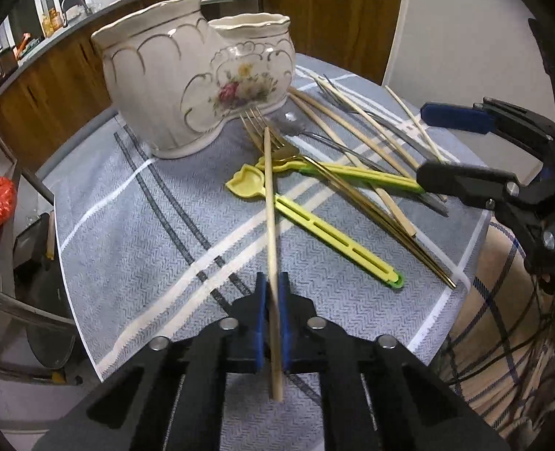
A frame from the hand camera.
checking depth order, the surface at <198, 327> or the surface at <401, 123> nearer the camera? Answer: the surface at <198, 327>
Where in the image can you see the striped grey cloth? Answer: <145, 220>
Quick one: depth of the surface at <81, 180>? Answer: 169 millimetres
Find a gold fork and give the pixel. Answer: <273, 143>
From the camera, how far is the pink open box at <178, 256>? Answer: This photo doesn't show any pink open box.
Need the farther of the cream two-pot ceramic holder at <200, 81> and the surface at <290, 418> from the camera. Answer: the cream two-pot ceramic holder at <200, 81>
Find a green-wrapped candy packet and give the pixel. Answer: This image doesn't seem to have a green-wrapped candy packet in it.
